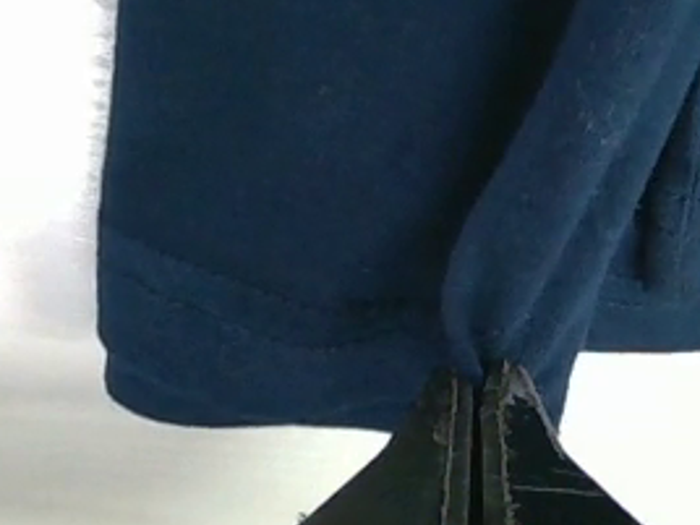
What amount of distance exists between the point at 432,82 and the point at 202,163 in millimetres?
37

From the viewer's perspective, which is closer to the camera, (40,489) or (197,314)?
(197,314)

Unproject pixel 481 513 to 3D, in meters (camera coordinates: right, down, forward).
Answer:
(0.012, 0.023, 0.094)

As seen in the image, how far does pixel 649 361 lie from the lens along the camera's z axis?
203 mm

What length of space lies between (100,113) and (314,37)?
0.034m

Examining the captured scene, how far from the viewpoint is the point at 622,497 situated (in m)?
0.228

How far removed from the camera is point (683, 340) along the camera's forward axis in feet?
0.617

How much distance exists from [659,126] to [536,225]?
2.6 centimetres

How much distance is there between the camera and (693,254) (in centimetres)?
17.4

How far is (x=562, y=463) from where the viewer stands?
104 millimetres

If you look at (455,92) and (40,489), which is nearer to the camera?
(455,92)

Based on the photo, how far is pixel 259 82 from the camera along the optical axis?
0.501 ft

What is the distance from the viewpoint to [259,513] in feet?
0.698

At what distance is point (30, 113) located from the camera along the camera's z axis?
6.07 inches

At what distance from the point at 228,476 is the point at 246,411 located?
1.08 inches

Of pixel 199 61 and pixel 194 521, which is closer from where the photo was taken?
pixel 199 61

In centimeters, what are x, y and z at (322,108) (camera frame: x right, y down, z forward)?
(-0.4, -2.3, 15.6)
